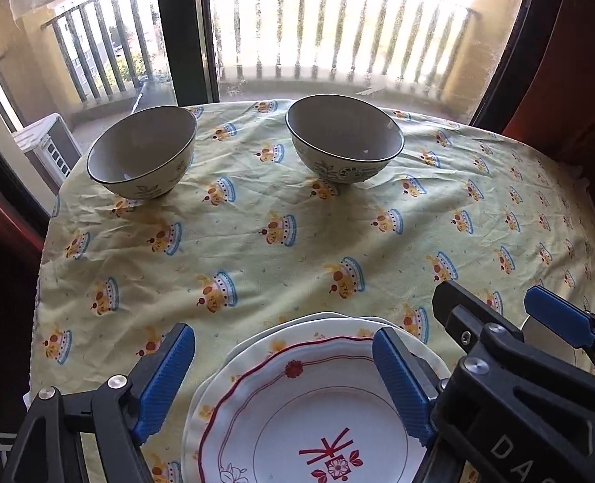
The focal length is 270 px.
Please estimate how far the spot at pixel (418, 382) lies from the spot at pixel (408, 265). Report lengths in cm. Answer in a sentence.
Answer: Going straight from the spot at pixel (418, 382) to the spot at pixel (408, 265) covers 19.9 cm.
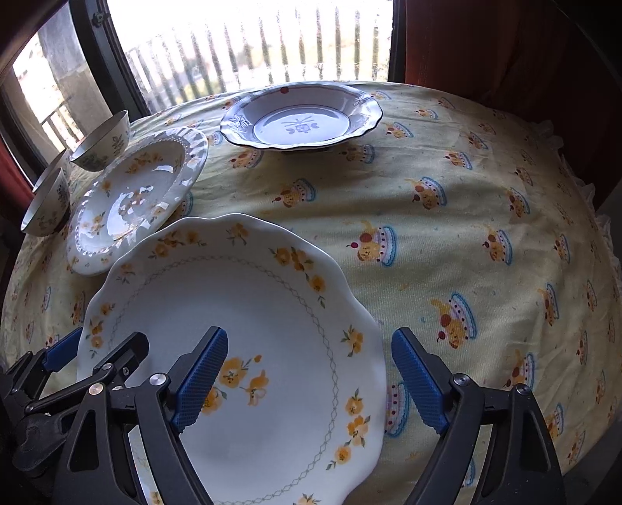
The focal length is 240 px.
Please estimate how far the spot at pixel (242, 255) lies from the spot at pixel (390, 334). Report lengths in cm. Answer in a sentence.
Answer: Going straight from the spot at pixel (242, 255) to the spot at pixel (390, 334) covers 10.8 cm.
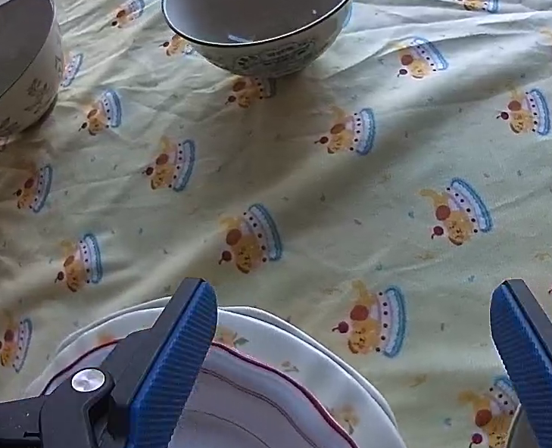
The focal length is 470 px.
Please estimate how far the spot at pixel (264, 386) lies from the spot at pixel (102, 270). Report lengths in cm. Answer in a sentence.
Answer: Going straight from the spot at pixel (264, 386) to the spot at pixel (102, 270) covers 14.2 cm.
